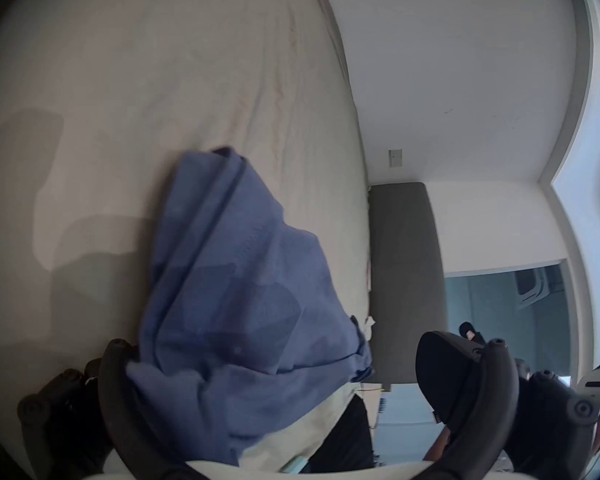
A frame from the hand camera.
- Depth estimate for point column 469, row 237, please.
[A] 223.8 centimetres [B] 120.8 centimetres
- B
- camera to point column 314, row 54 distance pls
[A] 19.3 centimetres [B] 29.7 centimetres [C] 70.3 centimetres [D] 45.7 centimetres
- B
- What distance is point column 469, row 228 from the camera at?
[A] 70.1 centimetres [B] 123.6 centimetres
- B
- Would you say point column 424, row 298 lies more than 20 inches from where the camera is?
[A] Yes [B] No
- A
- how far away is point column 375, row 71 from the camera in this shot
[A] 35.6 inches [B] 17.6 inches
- A
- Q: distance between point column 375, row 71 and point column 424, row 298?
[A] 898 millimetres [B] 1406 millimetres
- B
